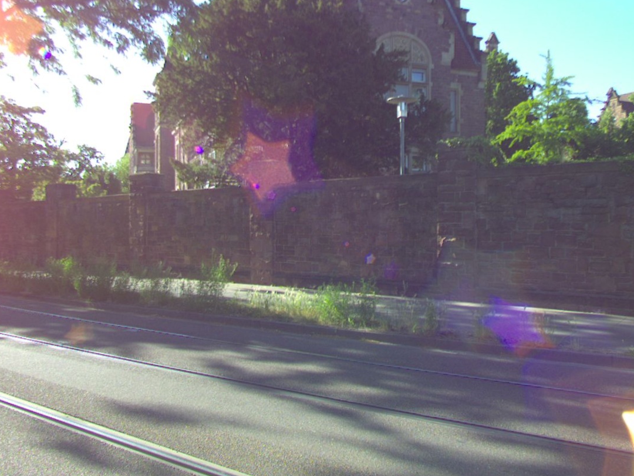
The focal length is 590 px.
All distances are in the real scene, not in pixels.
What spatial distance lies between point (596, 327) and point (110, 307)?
8237 mm

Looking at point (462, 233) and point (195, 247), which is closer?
point (462, 233)

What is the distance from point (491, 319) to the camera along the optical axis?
8.88 m

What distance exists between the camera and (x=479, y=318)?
8770 mm

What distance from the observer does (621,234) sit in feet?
29.3

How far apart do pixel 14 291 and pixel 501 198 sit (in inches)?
429

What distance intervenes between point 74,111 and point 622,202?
55.8ft

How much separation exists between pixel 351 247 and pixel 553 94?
38383 mm

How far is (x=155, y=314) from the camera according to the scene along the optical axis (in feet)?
33.8

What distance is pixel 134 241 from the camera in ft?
53.9

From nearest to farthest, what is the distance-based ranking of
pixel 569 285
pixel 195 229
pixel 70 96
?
1. pixel 569 285
2. pixel 195 229
3. pixel 70 96

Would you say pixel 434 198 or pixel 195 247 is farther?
pixel 195 247

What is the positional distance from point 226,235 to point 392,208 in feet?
15.4

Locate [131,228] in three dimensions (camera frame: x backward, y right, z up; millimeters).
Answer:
(-16491, -5246, 250)

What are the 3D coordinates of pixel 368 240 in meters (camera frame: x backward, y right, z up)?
(-11.69, 1.03, -0.03)

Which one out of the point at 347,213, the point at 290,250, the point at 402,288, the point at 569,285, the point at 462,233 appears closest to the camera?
the point at 569,285

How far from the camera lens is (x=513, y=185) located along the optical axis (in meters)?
9.88

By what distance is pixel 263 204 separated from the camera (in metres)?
13.4

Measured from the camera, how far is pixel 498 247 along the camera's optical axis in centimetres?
1010

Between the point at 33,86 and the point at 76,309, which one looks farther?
the point at 33,86

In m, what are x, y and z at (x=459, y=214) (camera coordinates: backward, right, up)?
(-10.40, 2.53, 0.40)

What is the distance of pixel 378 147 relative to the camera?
63.3 ft

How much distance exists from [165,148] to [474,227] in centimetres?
6111
